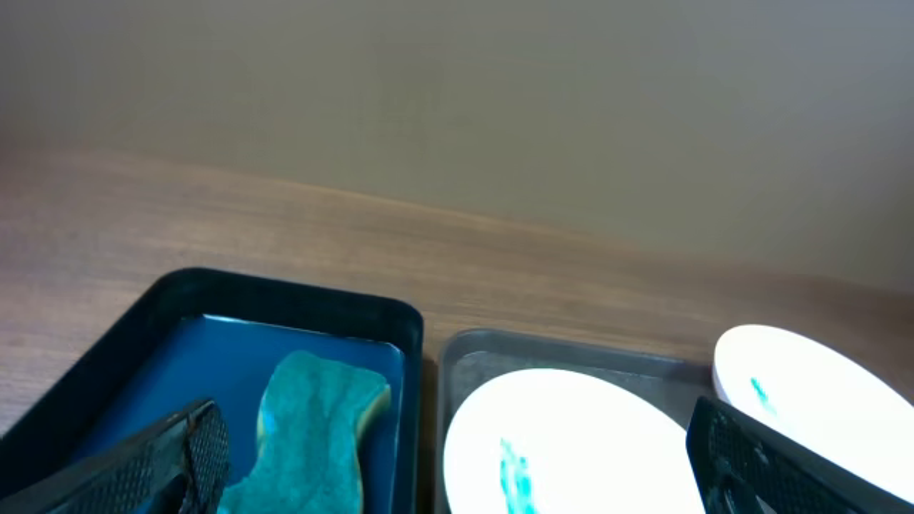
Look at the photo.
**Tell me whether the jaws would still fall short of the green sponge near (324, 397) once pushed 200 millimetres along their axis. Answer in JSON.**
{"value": false}

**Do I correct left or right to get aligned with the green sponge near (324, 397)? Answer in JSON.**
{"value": "left"}

